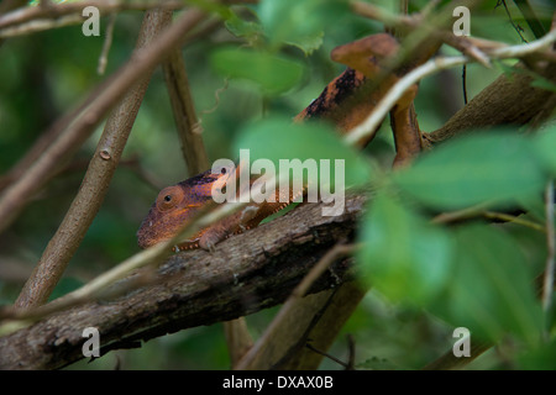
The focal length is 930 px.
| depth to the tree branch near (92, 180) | 472 millimetres |
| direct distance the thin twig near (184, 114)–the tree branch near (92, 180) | 125 millimetres |
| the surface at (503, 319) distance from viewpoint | 311 millimetres |
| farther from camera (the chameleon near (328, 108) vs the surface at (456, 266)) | the chameleon near (328, 108) |
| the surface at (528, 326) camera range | 310 millimetres |
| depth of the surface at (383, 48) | 469 millimetres |
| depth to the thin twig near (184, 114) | 583 millimetres |
